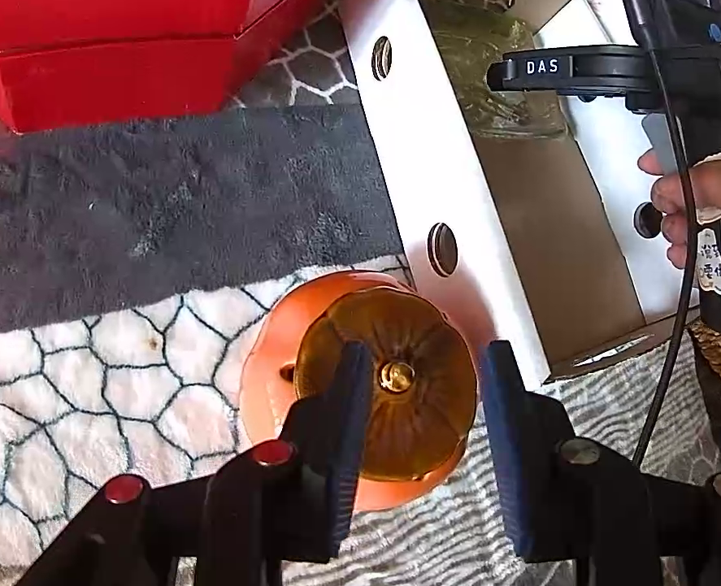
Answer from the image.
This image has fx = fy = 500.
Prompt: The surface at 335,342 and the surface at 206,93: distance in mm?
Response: 141 mm

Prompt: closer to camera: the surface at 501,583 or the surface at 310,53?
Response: the surface at 501,583

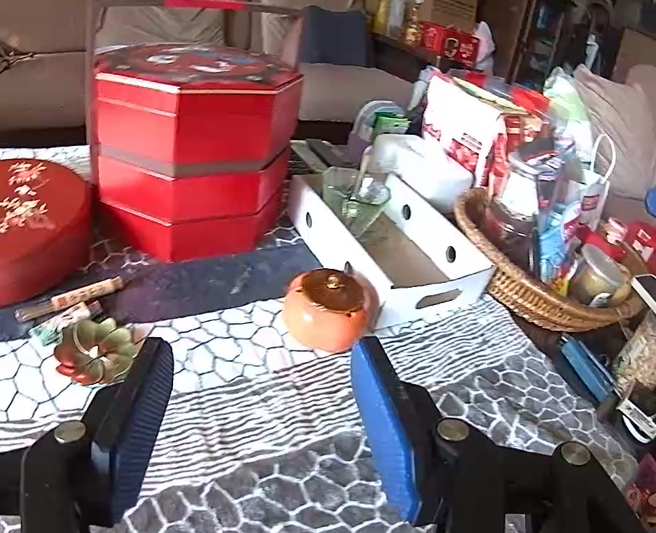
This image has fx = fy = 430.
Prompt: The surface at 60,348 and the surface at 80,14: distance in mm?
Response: 1517 mm

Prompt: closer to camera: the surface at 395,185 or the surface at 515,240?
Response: the surface at 515,240

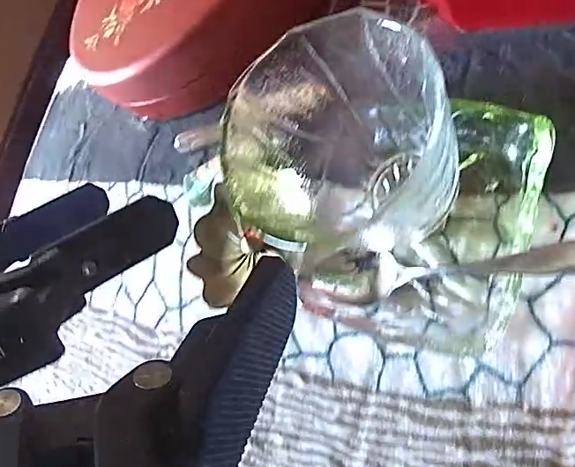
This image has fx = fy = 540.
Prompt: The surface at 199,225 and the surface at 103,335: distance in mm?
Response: 122 mm

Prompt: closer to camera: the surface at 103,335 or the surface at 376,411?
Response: the surface at 376,411

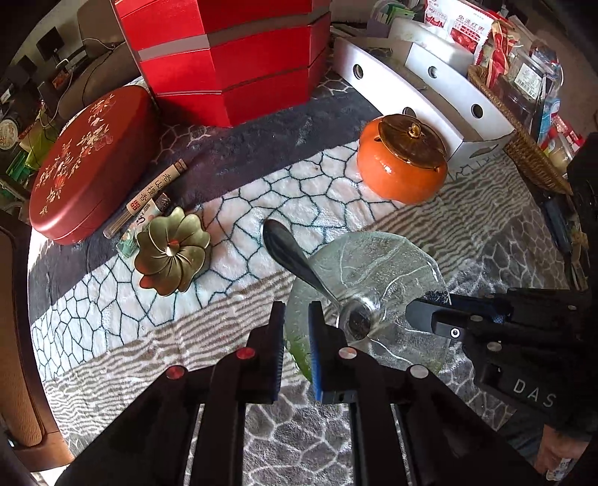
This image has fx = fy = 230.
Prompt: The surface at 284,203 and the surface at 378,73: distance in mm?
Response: 215 mm

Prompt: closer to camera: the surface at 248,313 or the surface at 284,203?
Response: the surface at 248,313

